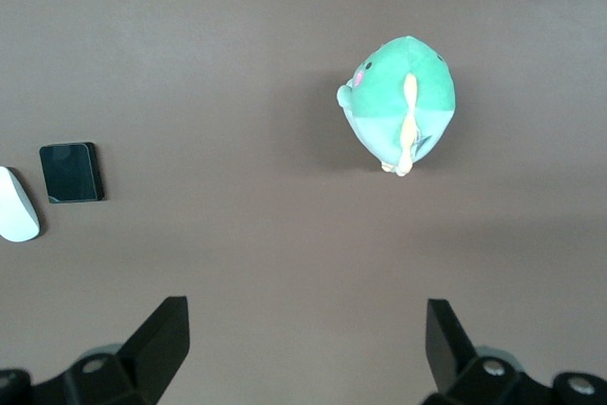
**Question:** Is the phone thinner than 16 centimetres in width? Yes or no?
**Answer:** yes

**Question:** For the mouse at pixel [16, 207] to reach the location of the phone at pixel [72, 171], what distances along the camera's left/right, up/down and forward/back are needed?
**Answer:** right by 9.2 centimetres, up by 5.2 centimetres and back by 1.4 centimetres

